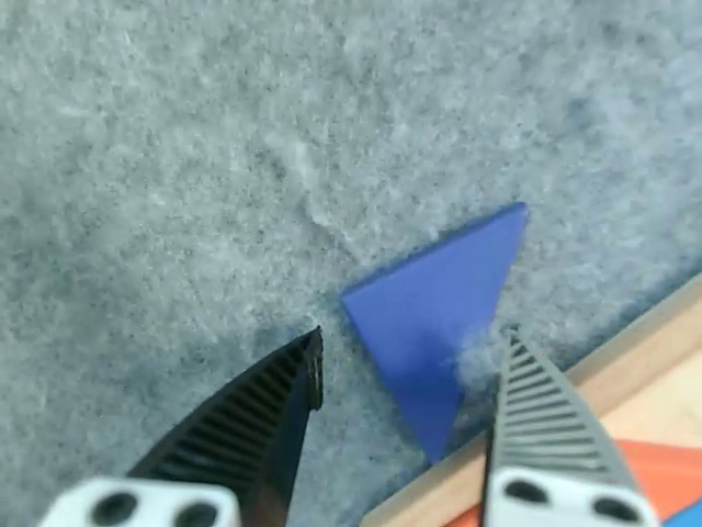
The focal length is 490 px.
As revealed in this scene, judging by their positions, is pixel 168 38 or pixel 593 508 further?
pixel 168 38

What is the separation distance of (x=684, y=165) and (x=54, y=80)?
0.15 meters

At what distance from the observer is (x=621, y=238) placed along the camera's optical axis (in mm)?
109

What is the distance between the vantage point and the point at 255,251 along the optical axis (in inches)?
4.88

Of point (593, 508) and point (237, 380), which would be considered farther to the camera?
point (237, 380)

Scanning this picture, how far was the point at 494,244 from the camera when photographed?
0.366 ft

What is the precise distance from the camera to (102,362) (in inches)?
5.48

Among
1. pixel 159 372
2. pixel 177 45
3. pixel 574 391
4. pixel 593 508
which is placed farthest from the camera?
pixel 159 372

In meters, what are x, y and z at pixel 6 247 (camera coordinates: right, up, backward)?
(-0.095, 0.004, -0.136)

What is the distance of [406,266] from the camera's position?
116mm

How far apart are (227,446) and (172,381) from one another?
0.06m

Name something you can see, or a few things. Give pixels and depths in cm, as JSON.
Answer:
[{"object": "blue triangle", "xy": [433, 313], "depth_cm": 11.7}]

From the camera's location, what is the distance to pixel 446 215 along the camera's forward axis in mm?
114

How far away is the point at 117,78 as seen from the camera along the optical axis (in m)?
0.12

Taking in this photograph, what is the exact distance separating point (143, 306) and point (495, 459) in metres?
0.10

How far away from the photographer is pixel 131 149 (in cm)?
12.3

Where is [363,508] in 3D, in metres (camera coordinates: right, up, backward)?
(0.003, -0.067, -0.136)

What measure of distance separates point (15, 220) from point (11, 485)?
8.7cm
